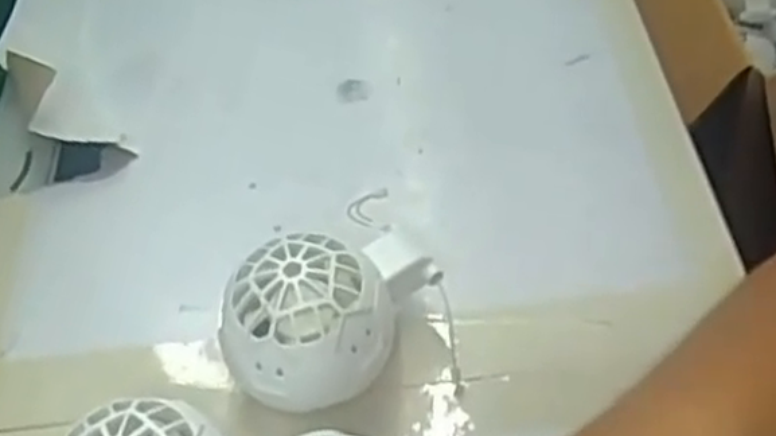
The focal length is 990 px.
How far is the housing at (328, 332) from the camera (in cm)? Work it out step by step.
Opposite edges: (227, 282), (438, 280)
Real size ≈ 7.7 cm
Size in the image = √((438 - 227)² + (282 - 280)²) = 211 px
Distance from the camera = focal length · real size / size in the image = 990 · 7.7 / 211 = 36.1 cm
